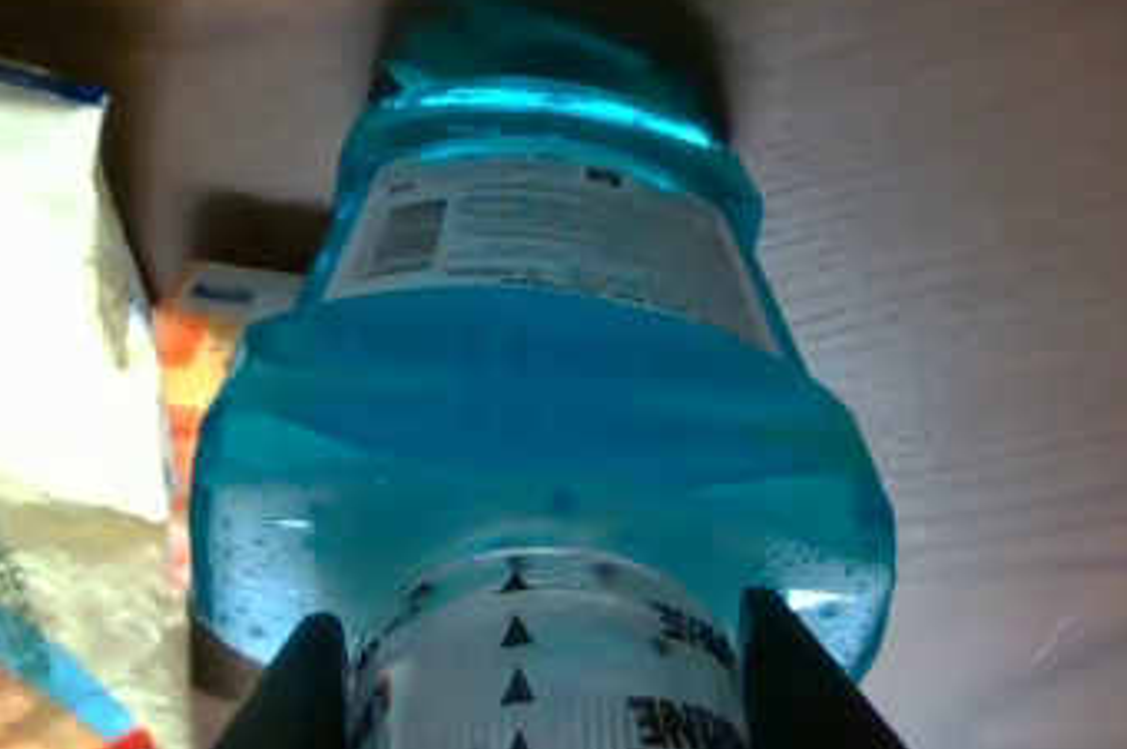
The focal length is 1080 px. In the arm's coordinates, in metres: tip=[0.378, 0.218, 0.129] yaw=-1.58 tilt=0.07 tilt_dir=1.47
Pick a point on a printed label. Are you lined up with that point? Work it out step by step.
Printed label: pixel (528, 230)
Going straight down, the gripper lands at: (571, 194)
Gap right in the image ~ -0.003 m
Gap up in the image ~ 0.023 m, ignoring height (the point only appears below the landing spot because of the viewpoint)
Image right, in the arm's axes = (cos(yaw), sin(yaw)) = (cos(-1.58), sin(-1.58)) = (-0.009, -1.000)
Image up, in the arm's axes = (-sin(yaw), cos(yaw)) = (1.000, -0.009)
Move = gap right * image right + gap up * image up = -0.003 * (-0.009, -1.000) + 0.023 * (1.000, -0.009) = (0.023, 0.003) m
New position = tip + move = (0.378, 0.218) + (0.023, 0.003) = (0.401, 0.221) m
Distance to move = sqrt(0.023**2 + 0.003**2) = 0.023 m
Lined up (within 0.02 m)? 0.023 >= 0.02, so no
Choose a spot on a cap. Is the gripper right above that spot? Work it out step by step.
Cap: pixel (545, 707)
Going straight down, the gripper lands at: (571, 194)
Gap right in the image ~ 0.003 m
Gap up in the image ~ 0.015 m, ignoring height (the point only appears below the landing spot because of the viewpoint)
Image right, in the arm's axes = (cos(yaw), sin(yaw)) = (cos(-1.58), sin(-1.58)) = (-0.009, -1.000)
Image up, in the arm's axes = (-sin(yaw), cos(yaw)) = (1.000, -0.009)
Move = gap right * image right + gap up * image up = 0.003 * (-0.009, -1.000) + 0.015 * (1.000, -0.009) = (0.015, -0.003) m
New position = tip + move = (0.378, 0.218) + (0.015, -0.003) = (0.393, 0.215) m
Distance to move = sqrt(0.015**2 + (-0.003)**2) = 0.015 m
Lined up (within 0.02 m)? 0.015 < 0.02, so yes
